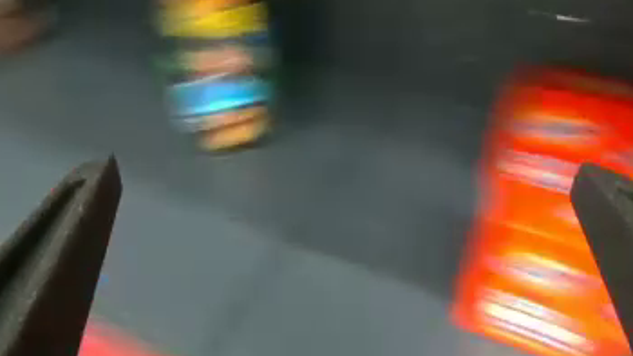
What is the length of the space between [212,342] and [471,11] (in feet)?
0.988

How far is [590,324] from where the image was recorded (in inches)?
13.17

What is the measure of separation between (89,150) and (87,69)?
0.424 feet

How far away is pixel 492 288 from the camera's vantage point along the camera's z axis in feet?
1.156

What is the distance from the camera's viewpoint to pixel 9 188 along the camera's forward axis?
468 millimetres

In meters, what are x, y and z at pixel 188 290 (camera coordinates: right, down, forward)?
(-0.085, 0.075, 0.397)

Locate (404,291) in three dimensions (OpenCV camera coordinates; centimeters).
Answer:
(5.8, 7.5, 39.5)

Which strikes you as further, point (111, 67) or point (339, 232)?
point (111, 67)

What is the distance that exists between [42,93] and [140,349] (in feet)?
1.004

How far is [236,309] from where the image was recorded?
386mm

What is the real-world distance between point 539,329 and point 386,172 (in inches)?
6.92

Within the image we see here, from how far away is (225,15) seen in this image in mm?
429

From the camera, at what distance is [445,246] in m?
0.423

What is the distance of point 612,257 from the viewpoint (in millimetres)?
107

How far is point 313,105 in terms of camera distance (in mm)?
545

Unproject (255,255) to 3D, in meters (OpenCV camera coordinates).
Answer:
(-0.043, 0.055, 0.420)

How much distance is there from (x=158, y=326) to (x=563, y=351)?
0.248 meters

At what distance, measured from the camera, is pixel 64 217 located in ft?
0.331

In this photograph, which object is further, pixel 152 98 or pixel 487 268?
pixel 152 98

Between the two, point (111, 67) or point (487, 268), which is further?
point (111, 67)

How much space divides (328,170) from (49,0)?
1.311 feet
